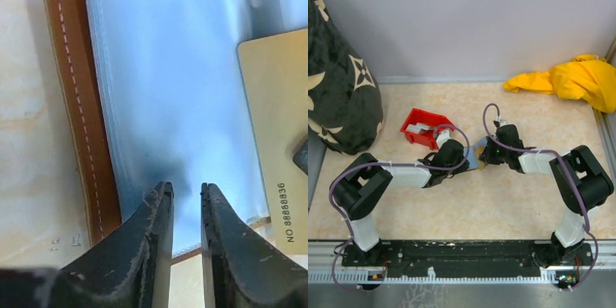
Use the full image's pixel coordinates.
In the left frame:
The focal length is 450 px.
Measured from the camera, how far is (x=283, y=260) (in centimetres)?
8.6

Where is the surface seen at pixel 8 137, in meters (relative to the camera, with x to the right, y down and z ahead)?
(-0.042, -0.005, 0.134)

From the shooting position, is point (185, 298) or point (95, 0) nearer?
point (95, 0)

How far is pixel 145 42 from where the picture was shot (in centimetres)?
14.4

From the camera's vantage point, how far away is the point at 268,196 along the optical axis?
0.175 m

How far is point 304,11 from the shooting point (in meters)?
0.148

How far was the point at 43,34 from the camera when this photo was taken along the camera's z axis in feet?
0.439

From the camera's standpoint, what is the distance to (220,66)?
0.519ft

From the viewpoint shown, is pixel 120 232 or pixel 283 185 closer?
pixel 120 232

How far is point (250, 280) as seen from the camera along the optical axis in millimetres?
74

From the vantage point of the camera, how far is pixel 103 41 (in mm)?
138

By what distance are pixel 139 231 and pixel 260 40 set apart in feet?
0.290

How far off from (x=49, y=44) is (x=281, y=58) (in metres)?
0.079

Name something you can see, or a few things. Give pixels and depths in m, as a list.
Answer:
- brown card holder (69, 96): 0.136 m

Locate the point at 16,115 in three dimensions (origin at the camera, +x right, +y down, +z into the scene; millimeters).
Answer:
(-40, -11, 134)

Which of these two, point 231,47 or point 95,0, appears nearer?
point 95,0

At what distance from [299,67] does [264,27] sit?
0.064 ft

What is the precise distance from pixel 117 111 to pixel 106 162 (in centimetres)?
1.7
